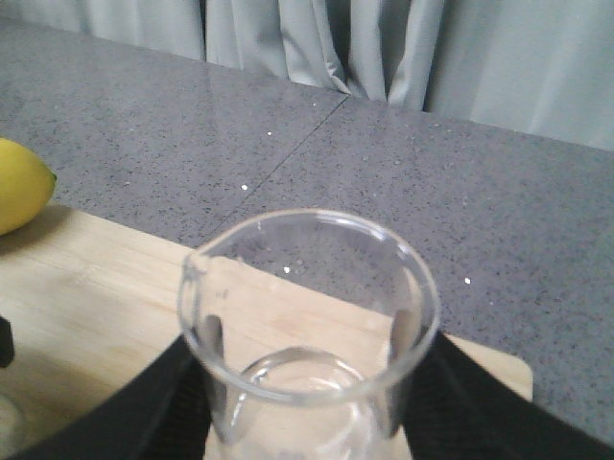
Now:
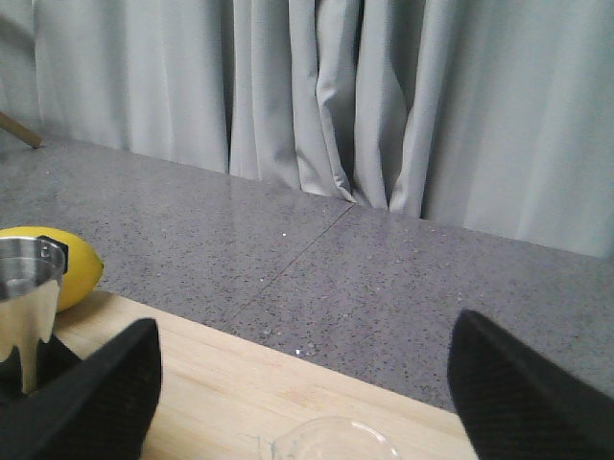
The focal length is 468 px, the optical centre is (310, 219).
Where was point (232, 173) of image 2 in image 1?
[209, 61]
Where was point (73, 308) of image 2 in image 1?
[24, 227]
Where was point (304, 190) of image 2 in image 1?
[292, 79]
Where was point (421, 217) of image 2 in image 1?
[424, 109]
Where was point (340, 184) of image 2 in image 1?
[333, 72]
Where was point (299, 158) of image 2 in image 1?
[286, 41]
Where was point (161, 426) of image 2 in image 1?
[129, 364]
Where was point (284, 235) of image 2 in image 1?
[269, 134]
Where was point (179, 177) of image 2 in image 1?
[149, 66]
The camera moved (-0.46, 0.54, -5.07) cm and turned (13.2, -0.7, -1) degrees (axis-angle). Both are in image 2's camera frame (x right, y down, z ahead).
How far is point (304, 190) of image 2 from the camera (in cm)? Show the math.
In image 1: (292, 79)
Lens distortion: small
Without the rotation = (292, 79) rotated by (-13.2, 0.7, 1) degrees = (300, 191)
Parallax in x = 300 - 304 = -4 px, too small to triangulate
Depth by eye ≈ 65.0 cm
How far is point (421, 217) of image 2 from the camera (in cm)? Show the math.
In image 1: (424, 109)
Lens distortion: small
Without the rotation = (424, 109) rotated by (-13.2, 0.7, 1) degrees = (428, 221)
Parallax in x = 428 - 421 = 7 px, too small to triangulate
Depth by eye ≈ 61.4 cm
